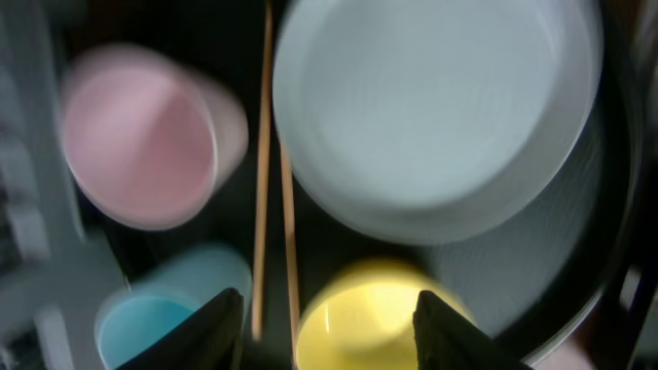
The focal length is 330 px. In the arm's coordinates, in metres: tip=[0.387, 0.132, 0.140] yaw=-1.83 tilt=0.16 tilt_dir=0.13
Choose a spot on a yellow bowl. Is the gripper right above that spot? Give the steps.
Yellow bowl: at (355, 337)
Spot straight below the gripper: (339, 178)
Offset right in the picture ~ 0.015 m
Offset up in the picture ~ -0.131 m
Picture right, in the arm's axes = (cos(yaw), sin(yaw)) = (cos(-1.83), sin(-1.83)) = (-0.256, -0.967)
Picture up, in the arm's axes = (-sin(yaw), cos(yaw)) = (0.967, -0.256)
Move = offset right * picture right + offset up * picture up = 0.015 * (-0.256, -0.967) + (-0.131) * (0.967, -0.256) = (-0.131, 0.019) m
New position = tip + move = (0.387, 0.132) + (-0.131, 0.019) = (0.256, 0.151) m
Length of the move = sqrt((-0.131)**2 + 0.019**2) = 0.132 m
Lined up (within 0.02 m)? 0.132 >= 0.02, so no
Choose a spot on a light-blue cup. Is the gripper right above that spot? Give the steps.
Light-blue cup: at (140, 313)
Spot straight below the gripper: (339, 178)
Offset right in the picture ~ -0.117 m
Offset up in the picture ~ -0.071 m
Picture right, in the arm's axes = (cos(yaw), sin(yaw)) = (cos(-1.83), sin(-1.83)) = (-0.256, -0.967)
Picture up, in the arm's axes = (-sin(yaw), cos(yaw)) = (0.967, -0.256)
Move = offset right * picture right + offset up * picture up = -0.117 * (-0.256, -0.967) + (-0.071) * (0.967, -0.256) = (-0.039, 0.131) m
New position = tip + move = (0.387, 0.132) + (-0.039, 0.131) = (0.348, 0.263) m
Length of the move = sqrt((-0.039)**2 + 0.131**2) = 0.137 m
Lined up (within 0.02 m)? 0.137 >= 0.02, so no
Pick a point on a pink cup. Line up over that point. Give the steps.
Pink cup: at (121, 155)
Spot straight below the gripper: (339, 178)
Offset right in the picture ~ -0.114 m
Offset up in the picture ~ 0.026 m
Picture right, in the arm's axes = (cos(yaw), sin(yaw)) = (cos(-1.83), sin(-1.83)) = (-0.256, -0.967)
Picture up, in the arm's axes = (-sin(yaw), cos(yaw)) = (0.967, -0.256)
Move = offset right * picture right + offset up * picture up = -0.114 * (-0.256, -0.967) + 0.026 * (0.967, -0.256) = (0.054, 0.104) m
New position = tip + move = (0.387, 0.132) + (0.054, 0.104) = (0.441, 0.236) m
Length of the move = sqrt(0.054**2 + 0.104**2) = 0.117 m
Already lined up (within 0.02 m)? 0.117 >= 0.02, so no
